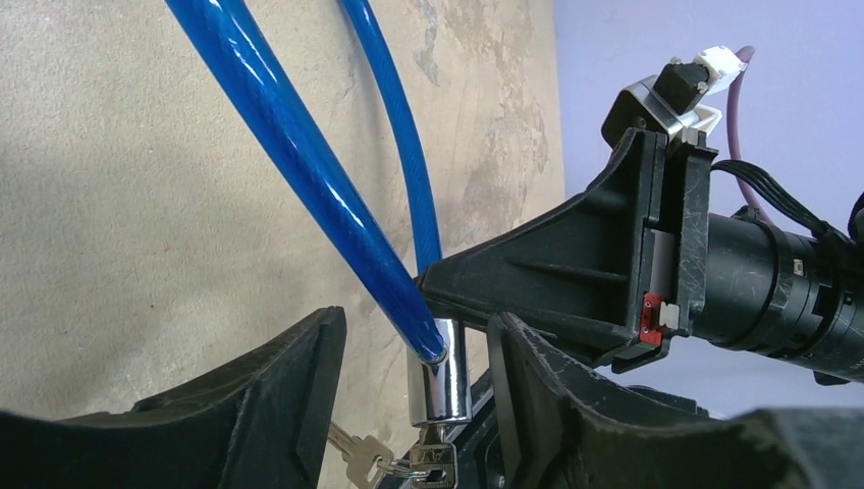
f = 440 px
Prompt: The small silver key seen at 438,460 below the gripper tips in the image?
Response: Yes.

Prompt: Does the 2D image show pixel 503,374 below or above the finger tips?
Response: Pixel 503,374 appears below the finger tips in the 2D image.

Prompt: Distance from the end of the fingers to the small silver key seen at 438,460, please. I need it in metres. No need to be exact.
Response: Something like 0.06 metres.

